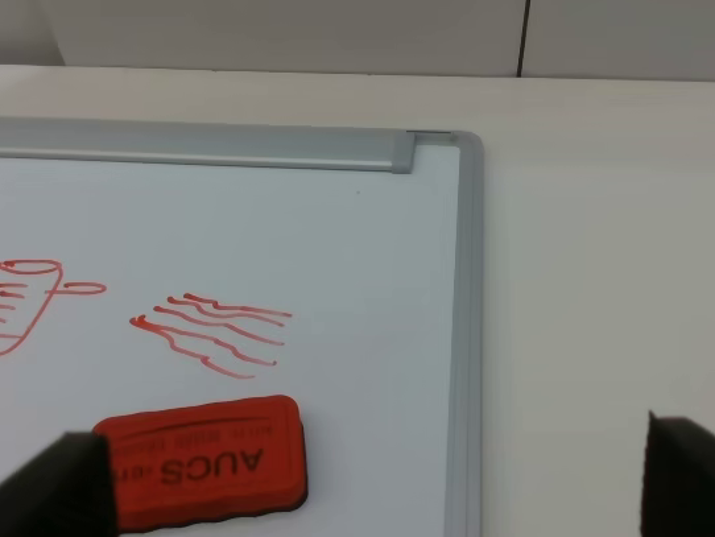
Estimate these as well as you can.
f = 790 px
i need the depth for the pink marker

Not found

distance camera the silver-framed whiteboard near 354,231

53.4 cm

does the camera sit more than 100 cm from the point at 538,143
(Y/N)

N

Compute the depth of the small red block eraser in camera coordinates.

38.5 cm

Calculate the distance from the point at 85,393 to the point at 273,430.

12.6 cm

